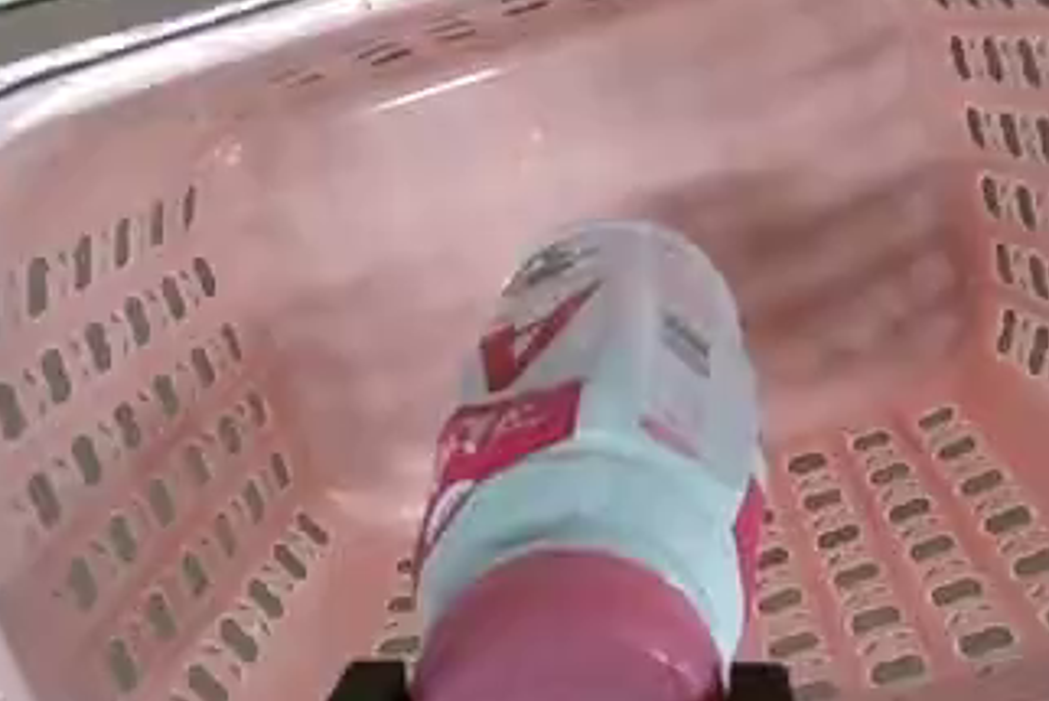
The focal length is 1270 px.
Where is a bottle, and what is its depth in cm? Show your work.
Position in the image: (591, 523)
Edge pixels: (423, 533), (745, 583)
Apparent size = sqrt((745 - 423)**2 + (583 - 533)**2) = 326 px
Actual size ~ 4.4 cm
Depth = focal length * actual size / apparent size = 1270 * 4.4 / 326 = 17.1 cm
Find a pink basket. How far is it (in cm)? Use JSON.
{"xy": [969, 66], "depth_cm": 37.6}
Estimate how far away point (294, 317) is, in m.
0.414
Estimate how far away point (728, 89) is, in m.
0.404
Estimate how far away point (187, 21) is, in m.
0.238
